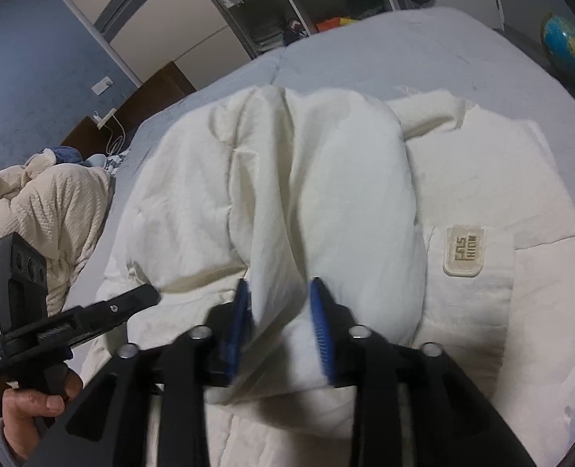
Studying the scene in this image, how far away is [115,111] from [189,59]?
1.912 ft

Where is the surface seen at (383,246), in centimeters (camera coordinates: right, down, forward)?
(4.9, 0.7, 11.7)

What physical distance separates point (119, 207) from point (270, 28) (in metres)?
1.53

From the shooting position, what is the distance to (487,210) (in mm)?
113

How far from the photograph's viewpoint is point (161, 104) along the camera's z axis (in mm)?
994

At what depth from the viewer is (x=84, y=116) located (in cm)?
105.9

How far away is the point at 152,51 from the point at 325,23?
3.828 ft

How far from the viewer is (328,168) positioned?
14.4 cm

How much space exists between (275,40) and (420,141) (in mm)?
1685

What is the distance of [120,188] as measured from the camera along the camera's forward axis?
73.4cm

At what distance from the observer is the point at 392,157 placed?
0.411 feet

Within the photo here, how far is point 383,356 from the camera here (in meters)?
0.07

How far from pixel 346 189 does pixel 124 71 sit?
6.860 ft

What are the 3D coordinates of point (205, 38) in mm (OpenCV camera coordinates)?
(-485, -1171, 1055)

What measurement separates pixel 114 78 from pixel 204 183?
1965 millimetres

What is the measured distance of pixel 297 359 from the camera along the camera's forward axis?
0.12 m

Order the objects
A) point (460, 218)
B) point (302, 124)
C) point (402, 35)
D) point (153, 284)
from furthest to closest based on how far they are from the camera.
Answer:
point (402, 35)
point (153, 284)
point (302, 124)
point (460, 218)

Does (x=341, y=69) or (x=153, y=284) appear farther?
(x=341, y=69)

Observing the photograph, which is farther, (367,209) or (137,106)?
(137,106)

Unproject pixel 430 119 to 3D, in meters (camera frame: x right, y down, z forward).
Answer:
(0.127, -0.099, 0.171)

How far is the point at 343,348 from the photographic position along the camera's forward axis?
0.07m

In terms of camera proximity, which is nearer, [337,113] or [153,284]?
[337,113]

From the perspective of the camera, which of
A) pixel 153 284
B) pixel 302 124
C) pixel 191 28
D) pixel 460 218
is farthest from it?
pixel 191 28
